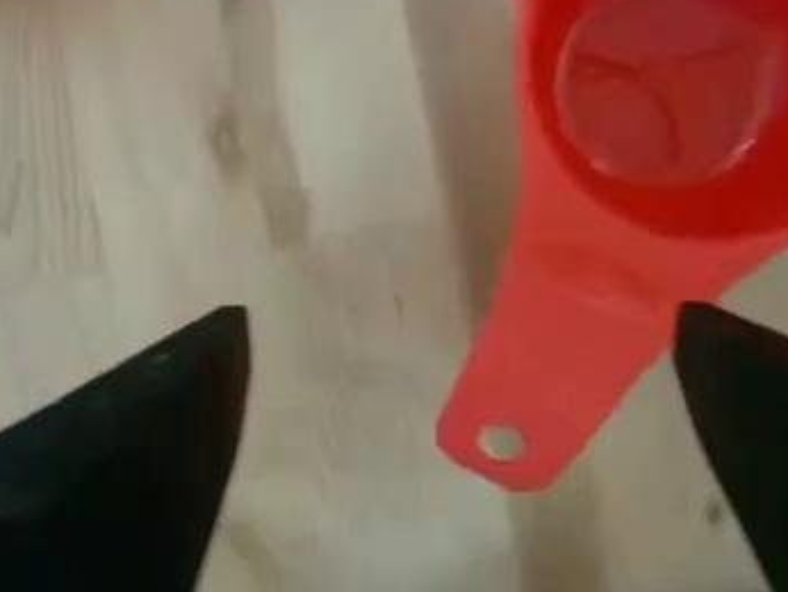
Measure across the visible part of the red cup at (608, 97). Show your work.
Physical size: about 6.7 cm
Opposite edges: (519, 0), (759, 262)
Apparent size = sqrt((759 - 519)^2 + (262 - 0)^2) = 355 px
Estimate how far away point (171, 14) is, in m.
0.19
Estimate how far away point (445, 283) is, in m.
0.19
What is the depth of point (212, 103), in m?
0.19
